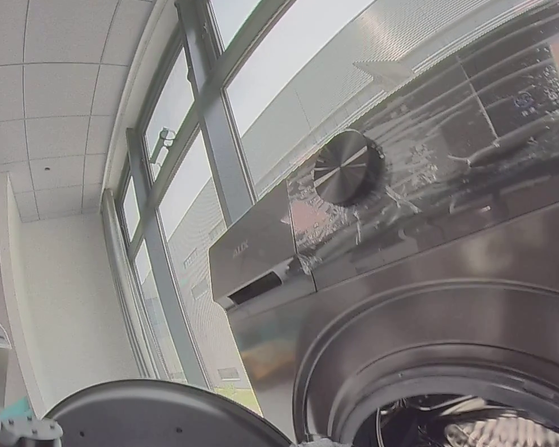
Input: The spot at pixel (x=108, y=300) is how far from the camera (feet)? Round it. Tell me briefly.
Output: 11 feet, roughly.
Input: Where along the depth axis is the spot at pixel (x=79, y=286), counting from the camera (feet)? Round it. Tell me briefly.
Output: Roughly 11 feet.
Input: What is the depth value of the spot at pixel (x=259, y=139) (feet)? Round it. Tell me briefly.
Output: Roughly 5 feet from the viewpoint.
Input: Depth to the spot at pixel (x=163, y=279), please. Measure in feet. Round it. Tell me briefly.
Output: Estimated at 9 feet.
